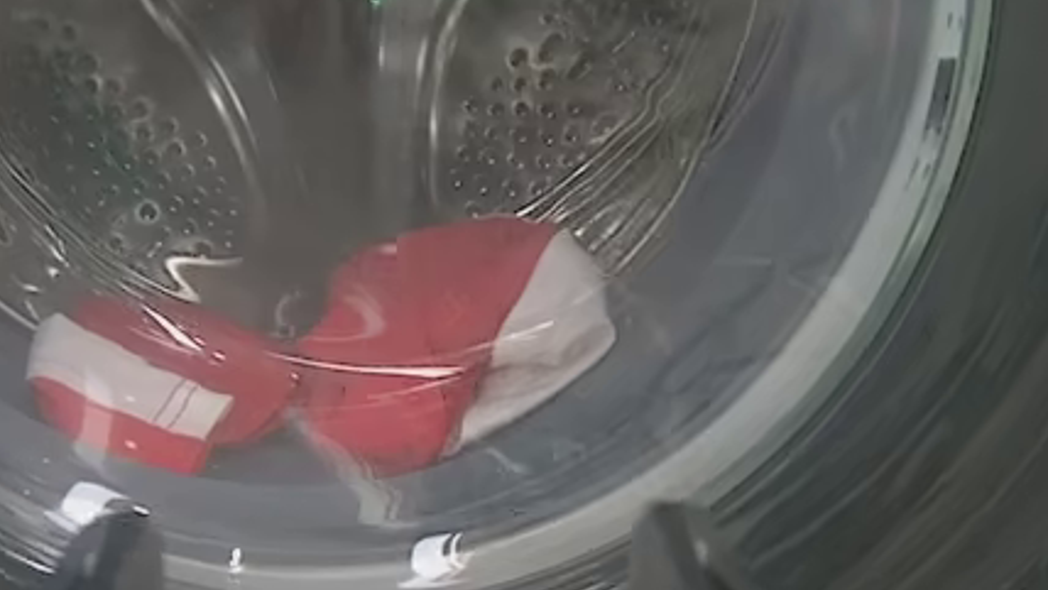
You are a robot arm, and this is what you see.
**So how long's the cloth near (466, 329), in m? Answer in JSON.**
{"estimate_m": 0.109}

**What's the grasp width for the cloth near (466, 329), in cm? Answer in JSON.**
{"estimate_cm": 7.2}

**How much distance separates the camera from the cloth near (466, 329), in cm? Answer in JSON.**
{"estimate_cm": 40.2}

